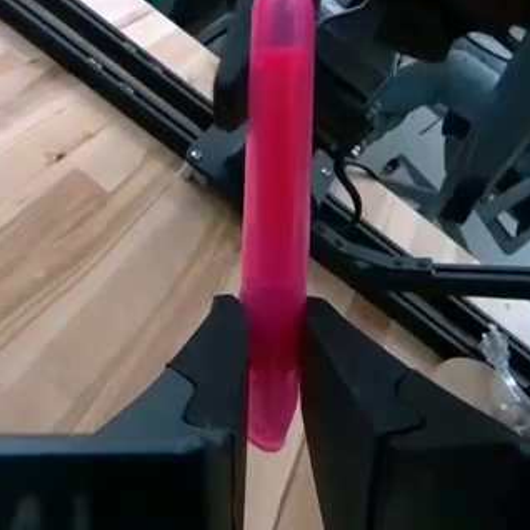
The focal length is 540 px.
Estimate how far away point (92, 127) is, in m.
0.462
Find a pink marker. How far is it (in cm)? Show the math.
Location: (277, 215)
Opposite edges: (243, 211), (308, 214)
Apparent size = √((308 - 243)² + (214 - 211)²) = 65 px
Actual size ≈ 1.1 cm
Distance from the camera = focal length · actual size / apparent size = 540 · 1.1 / 65 = 9.1 cm
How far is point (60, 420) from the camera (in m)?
0.309
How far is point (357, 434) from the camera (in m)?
0.070
